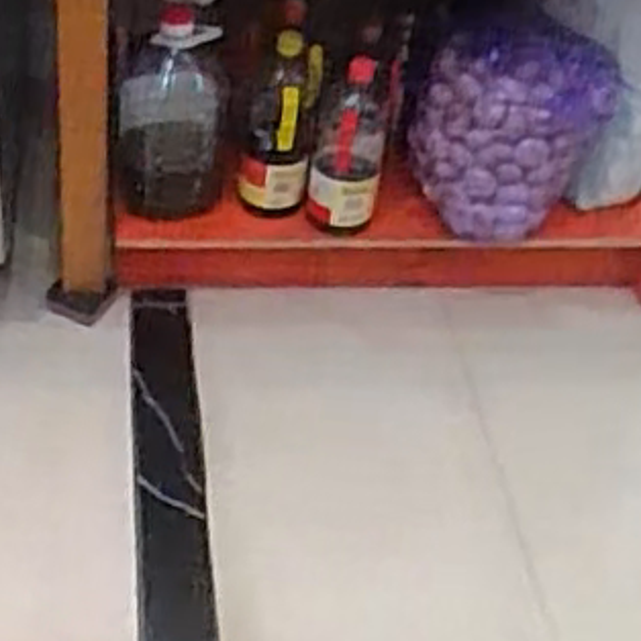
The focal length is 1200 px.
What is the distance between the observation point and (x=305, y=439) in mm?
1987

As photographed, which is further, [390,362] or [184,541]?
[390,362]

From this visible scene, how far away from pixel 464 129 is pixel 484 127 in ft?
0.11

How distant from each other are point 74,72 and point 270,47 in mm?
296

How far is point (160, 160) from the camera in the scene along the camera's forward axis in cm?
197.7

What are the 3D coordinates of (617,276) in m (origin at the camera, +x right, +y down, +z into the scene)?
(0.505, -0.078, 2.160)

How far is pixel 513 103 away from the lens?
1857 mm

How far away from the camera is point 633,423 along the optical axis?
217.4 cm

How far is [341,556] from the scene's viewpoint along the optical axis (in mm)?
1960

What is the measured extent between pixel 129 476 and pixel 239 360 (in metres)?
0.36

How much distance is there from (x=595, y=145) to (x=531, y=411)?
0.49 m

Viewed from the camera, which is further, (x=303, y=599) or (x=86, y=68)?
(x=303, y=599)

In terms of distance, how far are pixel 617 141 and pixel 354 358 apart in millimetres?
544

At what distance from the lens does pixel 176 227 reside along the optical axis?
195.6 cm

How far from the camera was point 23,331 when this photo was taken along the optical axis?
6.370 ft

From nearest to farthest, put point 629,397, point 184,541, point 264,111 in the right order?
point 184,541 → point 264,111 → point 629,397

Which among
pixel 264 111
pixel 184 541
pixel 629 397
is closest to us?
pixel 184 541

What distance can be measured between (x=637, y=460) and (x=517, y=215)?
51.8cm

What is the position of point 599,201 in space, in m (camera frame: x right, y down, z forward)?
(0.458, -0.201, 2.073)

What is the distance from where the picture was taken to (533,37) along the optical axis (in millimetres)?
1889

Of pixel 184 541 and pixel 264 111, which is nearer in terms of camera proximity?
pixel 184 541

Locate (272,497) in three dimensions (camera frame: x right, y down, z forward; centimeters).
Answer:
(-8.1, 28.7, 198.9)

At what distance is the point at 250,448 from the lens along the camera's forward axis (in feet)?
6.55
